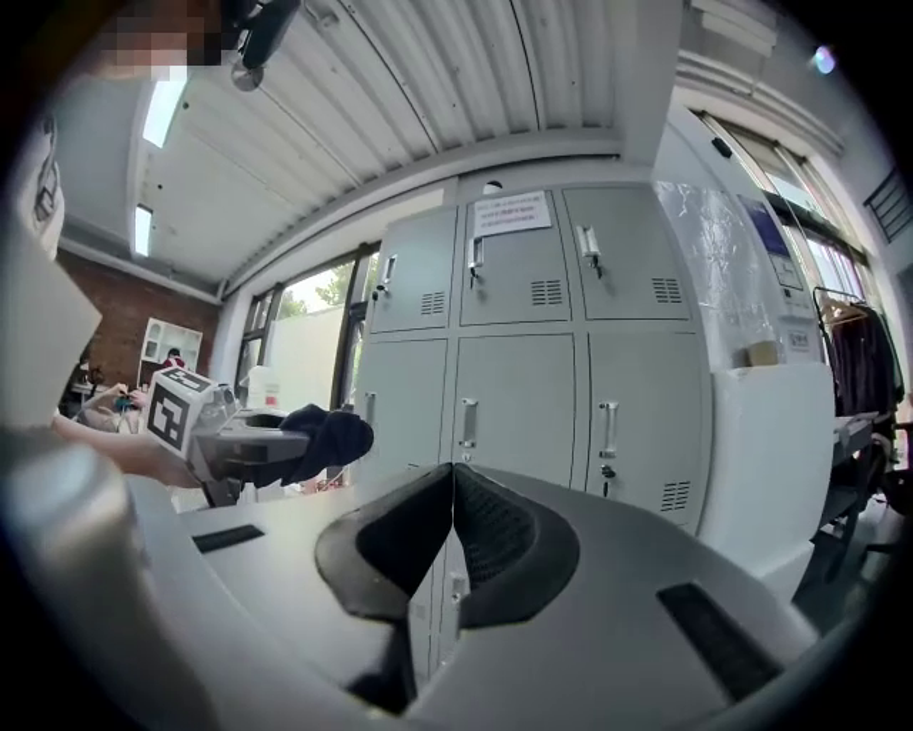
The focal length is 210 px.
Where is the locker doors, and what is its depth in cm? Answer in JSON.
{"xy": [528, 359], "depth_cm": 46.3}
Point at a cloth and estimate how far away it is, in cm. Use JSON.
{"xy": [325, 436], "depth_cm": 21.3}
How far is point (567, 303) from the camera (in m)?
0.45
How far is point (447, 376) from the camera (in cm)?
52.5
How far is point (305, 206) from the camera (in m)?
1.67
